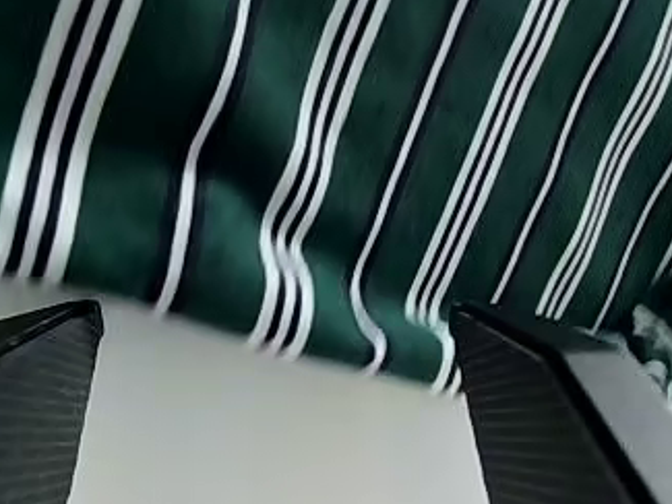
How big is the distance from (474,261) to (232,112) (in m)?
0.07

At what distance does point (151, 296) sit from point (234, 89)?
0.124ft

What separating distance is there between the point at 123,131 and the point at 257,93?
0.080 ft

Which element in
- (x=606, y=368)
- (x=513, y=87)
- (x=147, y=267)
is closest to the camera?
(x=606, y=368)

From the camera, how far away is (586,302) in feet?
0.60

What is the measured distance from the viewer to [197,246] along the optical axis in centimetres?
10.7

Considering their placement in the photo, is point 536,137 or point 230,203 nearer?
point 230,203

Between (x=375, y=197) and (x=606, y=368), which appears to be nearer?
(x=606, y=368)

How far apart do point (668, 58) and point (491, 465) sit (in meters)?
0.13

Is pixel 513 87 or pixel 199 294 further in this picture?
pixel 513 87

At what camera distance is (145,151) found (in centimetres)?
10.3

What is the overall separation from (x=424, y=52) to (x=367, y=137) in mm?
21

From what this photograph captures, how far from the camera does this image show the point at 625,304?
0.19 metres

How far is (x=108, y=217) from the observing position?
10.0 centimetres

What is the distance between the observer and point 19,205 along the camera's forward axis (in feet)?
0.30

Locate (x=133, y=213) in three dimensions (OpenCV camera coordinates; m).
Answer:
(-0.034, -0.006, 0.102)

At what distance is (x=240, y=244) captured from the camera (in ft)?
0.38

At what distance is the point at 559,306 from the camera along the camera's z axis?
176 millimetres

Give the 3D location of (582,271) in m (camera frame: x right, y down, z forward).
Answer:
(0.067, 0.006, 0.177)

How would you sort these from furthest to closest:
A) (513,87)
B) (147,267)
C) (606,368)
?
(513,87), (147,267), (606,368)

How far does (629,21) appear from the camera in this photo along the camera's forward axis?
16.3 cm

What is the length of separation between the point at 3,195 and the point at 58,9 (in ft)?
0.09

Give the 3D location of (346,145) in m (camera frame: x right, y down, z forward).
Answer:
(0.002, -0.021, 0.127)
